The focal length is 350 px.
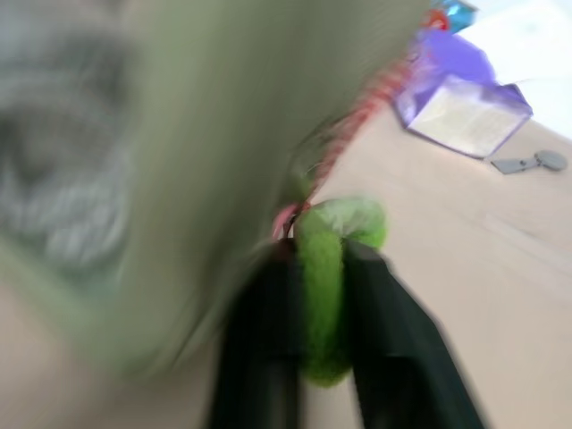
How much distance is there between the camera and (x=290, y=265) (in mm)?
74

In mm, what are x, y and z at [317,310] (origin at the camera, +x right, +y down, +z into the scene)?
(7, 19, 71)

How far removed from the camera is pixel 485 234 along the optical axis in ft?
0.81

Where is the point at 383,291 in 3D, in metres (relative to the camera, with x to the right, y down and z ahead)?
(0.020, 0.015, 0.068)

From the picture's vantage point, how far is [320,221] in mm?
87

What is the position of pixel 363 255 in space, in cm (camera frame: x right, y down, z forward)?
(1.8, 0.9, 7.8)

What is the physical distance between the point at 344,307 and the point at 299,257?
0.01 metres

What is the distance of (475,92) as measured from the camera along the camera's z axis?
285 millimetres

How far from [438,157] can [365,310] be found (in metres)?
0.28

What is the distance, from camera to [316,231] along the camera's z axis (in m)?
0.08

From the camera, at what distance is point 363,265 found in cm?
7.4

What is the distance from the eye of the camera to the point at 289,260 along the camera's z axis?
76 millimetres

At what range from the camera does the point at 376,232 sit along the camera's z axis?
0.384ft

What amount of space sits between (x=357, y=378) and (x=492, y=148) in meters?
0.34

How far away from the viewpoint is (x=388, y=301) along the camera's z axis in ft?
0.22
